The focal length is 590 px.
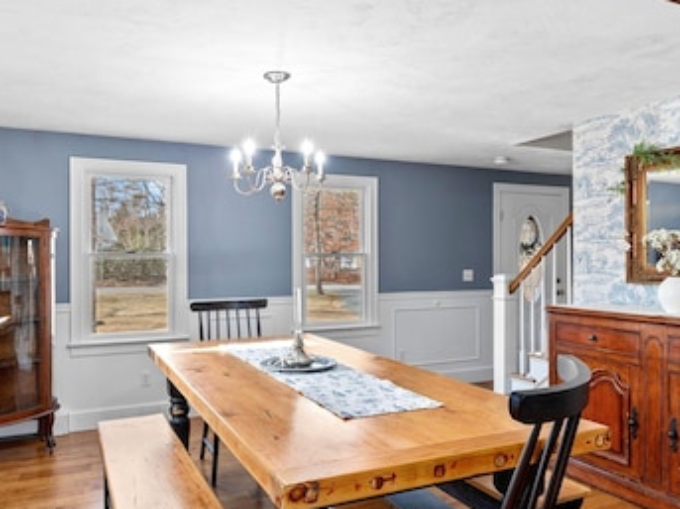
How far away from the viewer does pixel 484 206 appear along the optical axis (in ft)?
20.0

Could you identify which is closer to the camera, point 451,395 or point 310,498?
point 310,498

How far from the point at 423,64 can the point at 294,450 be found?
195 cm

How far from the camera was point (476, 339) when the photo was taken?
6.06 m

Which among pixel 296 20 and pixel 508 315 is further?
pixel 508 315

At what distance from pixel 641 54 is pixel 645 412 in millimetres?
1747

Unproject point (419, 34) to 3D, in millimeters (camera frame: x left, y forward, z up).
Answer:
(-329, 2451, 914)

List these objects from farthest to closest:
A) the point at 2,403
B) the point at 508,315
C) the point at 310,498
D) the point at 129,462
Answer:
the point at 508,315, the point at 2,403, the point at 129,462, the point at 310,498

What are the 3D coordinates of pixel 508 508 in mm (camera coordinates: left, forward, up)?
(-386, 1366, -581)

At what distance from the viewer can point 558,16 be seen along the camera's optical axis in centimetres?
227

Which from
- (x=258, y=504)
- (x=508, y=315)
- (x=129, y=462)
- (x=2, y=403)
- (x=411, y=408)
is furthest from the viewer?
(x=508, y=315)

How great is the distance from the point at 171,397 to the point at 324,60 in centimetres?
199

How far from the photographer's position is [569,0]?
6.99 ft

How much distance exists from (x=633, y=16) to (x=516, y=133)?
7.05 ft

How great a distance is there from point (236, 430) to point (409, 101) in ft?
7.75

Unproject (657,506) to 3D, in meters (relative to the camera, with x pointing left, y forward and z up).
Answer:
(-1.56, 2.94, -1.24)

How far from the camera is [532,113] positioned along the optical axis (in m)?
3.80

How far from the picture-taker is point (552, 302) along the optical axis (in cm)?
527

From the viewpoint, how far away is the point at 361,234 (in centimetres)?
557

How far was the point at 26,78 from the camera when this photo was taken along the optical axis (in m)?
3.01

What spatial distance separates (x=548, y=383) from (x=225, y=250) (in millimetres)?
2688

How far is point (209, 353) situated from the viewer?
3.15 m
